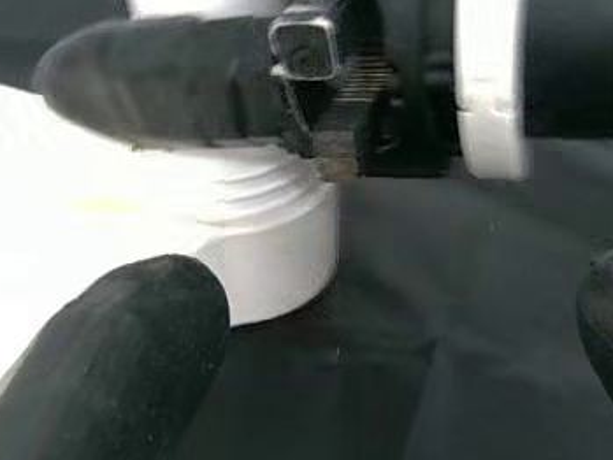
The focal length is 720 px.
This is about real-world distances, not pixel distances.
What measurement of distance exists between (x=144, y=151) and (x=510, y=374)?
4.21 inches

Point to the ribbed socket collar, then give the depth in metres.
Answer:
(276, 244), 0.179 metres

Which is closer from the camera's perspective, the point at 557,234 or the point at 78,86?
the point at 78,86

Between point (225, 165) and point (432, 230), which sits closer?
point (225, 165)

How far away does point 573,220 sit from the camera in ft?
0.749

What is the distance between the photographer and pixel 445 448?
167 mm

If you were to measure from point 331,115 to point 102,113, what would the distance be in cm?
5.3

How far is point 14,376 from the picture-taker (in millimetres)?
68

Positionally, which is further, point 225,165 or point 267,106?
point 225,165

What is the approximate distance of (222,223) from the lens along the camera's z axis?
0.566 feet

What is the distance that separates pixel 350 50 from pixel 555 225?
130mm

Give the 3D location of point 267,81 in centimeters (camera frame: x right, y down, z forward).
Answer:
(-0.7, -2.6, 12.5)

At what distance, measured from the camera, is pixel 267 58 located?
12.4 cm

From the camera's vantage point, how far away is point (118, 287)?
3.16 inches

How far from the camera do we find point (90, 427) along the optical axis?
0.063 m

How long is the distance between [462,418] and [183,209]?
3.36 inches

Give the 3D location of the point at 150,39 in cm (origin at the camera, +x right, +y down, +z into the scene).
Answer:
(-3.0, -3.6, 13.7)

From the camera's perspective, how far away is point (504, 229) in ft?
0.739
